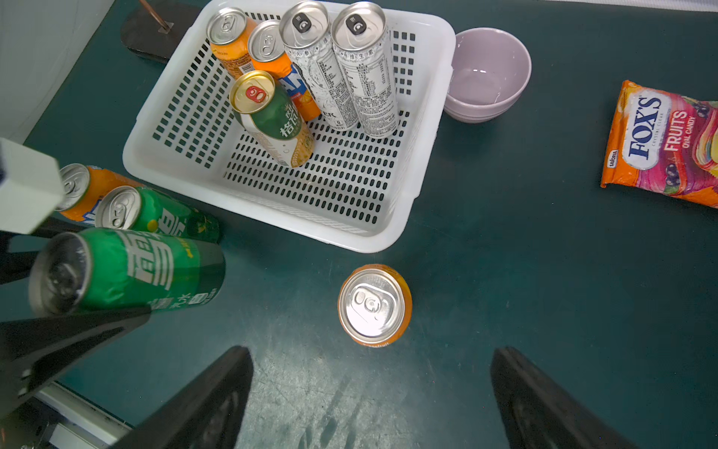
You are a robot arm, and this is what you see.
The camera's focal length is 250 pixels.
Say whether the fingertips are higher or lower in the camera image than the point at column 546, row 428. The fingertips are higher in the camera image.
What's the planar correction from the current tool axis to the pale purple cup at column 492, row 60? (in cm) The gripper should go 17.1 centimeters right and 11.6 centimeters up.
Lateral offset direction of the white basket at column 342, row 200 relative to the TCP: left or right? Left for the white basket at column 342, row 200.
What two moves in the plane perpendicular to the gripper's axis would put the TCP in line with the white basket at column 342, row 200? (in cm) The sideways and vertical offset from the gripper's axis to the white basket at column 342, row 200 is 3.5 centimeters left and 5.0 centimeters down.
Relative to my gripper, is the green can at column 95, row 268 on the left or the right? The green can at column 95, row 268? left.
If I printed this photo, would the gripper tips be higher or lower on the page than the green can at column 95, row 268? The gripper tips are lower in the photo.
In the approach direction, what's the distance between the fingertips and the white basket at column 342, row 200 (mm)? Still 272 millimeters.
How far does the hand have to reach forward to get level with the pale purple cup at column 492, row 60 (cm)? Approx. 34.1 centimeters.
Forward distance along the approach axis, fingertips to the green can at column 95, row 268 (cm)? About 7.3 centimeters, forward only.
